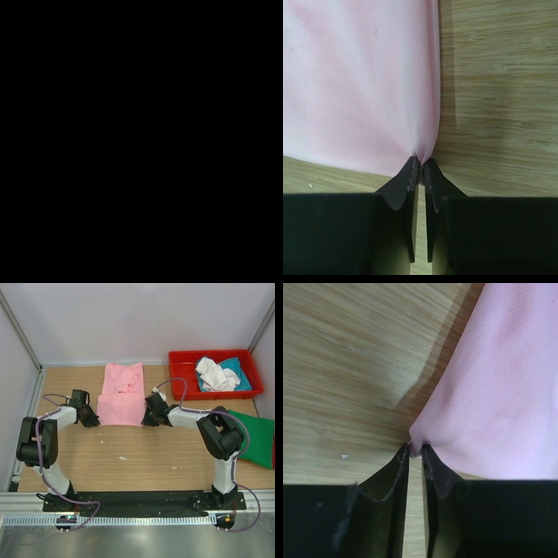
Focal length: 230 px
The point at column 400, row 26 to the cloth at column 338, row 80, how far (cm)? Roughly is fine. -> 6 centimetres.
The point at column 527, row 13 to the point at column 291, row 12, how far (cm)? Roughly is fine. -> 15 centimetres.
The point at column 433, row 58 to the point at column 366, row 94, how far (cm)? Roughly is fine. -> 5 centimetres.
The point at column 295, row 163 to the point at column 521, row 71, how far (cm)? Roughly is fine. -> 22 centimetres.
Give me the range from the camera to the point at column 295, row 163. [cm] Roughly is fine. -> 23 centimetres.
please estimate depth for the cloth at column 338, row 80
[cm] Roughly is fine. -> 16 centimetres.
